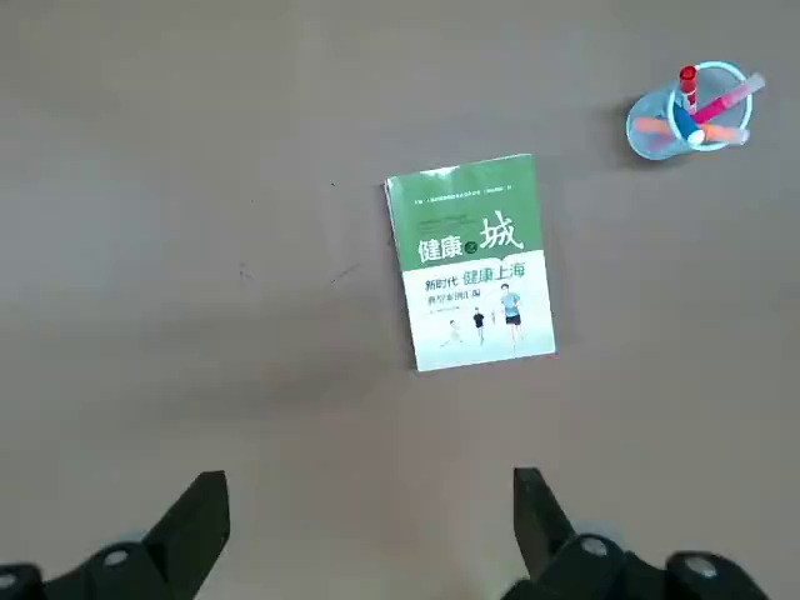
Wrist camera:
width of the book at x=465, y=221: 17cm.
